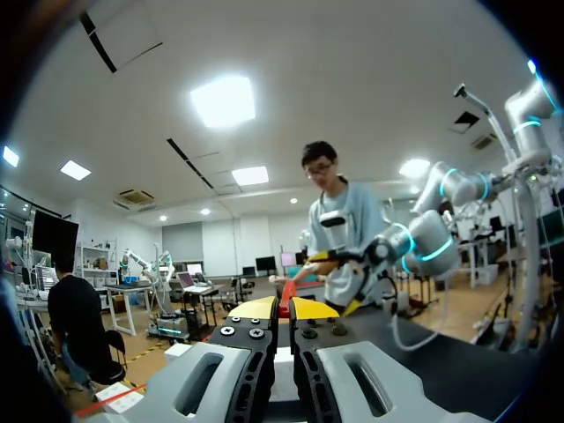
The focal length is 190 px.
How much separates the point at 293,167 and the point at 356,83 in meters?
1.947

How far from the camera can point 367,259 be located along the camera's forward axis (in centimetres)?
42.5

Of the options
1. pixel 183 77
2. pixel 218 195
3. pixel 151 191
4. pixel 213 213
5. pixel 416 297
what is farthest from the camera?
pixel 213 213

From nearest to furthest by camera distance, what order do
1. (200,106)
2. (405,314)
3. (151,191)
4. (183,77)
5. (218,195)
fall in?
1. (183,77)
2. (200,106)
3. (405,314)
4. (151,191)
5. (218,195)

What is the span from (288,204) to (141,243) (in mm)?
4560

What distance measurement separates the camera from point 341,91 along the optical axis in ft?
5.252

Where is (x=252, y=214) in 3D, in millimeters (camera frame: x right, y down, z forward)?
(-954, -93, 5229)

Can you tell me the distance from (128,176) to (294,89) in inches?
117.53

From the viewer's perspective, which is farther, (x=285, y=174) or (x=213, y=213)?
(x=213, y=213)

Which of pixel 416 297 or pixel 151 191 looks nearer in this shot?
pixel 416 297

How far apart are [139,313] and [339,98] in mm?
5152

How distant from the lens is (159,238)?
525.9cm

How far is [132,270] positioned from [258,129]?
4.804 m

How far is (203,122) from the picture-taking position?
1786 mm

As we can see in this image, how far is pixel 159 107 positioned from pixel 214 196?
263.4 cm

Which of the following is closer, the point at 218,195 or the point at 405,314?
the point at 405,314

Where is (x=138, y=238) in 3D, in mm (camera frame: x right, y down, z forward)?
(-4353, 605, 4232)

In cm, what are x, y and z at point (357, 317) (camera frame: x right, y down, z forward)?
(29.9, 42.0, 66.5)

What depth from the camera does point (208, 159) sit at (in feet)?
8.364

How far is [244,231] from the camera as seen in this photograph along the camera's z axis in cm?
509.7

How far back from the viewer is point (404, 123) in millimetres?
2085

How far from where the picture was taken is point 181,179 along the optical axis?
2.929 m

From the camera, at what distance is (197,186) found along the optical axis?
3334 millimetres
